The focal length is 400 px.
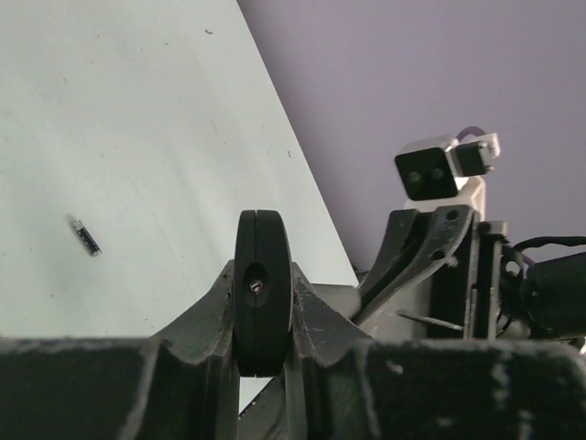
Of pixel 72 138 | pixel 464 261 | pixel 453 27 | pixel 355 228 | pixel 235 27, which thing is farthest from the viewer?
pixel 355 228

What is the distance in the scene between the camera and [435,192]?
0.975ft

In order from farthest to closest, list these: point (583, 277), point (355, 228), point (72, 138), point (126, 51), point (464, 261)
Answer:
point (355, 228) → point (126, 51) → point (72, 138) → point (583, 277) → point (464, 261)

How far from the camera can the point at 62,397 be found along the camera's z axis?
3.1 centimetres

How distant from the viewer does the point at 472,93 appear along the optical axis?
0.72 meters

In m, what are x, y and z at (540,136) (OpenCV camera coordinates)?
(0.421, -0.143, 0.692)

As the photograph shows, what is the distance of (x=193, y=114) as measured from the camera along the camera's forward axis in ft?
2.02

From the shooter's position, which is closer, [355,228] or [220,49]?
[220,49]

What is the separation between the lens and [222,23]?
0.77 meters

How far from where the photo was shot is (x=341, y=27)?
2.621 feet

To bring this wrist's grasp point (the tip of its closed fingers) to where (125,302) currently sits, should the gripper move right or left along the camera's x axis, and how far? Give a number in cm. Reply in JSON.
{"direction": "left", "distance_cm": 17.6}

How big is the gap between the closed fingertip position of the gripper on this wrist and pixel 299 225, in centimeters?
60.8

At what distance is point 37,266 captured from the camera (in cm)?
36.5

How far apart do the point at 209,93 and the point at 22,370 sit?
0.68m

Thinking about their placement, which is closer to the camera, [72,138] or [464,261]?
[464,261]

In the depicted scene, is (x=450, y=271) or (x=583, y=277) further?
(x=583, y=277)

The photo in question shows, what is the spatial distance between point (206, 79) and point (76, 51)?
0.758 ft

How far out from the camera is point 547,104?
67.5 cm

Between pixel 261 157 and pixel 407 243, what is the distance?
1.628ft

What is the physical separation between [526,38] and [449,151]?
0.54 meters

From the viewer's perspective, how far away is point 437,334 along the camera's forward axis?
0.765 feet

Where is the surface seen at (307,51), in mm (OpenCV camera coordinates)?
(29, -360, 846)

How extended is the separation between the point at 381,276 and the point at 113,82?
1.479 feet

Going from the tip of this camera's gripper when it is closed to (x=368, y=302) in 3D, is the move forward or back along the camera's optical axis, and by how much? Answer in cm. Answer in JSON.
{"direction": "forward", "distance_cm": 7.5}

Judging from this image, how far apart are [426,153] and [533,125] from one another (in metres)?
0.53

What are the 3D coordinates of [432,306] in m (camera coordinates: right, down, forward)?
(0.084, 0.052, 0.243)

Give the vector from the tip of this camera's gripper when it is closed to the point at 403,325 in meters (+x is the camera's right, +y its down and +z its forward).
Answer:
(0.070, 0.038, 0.069)
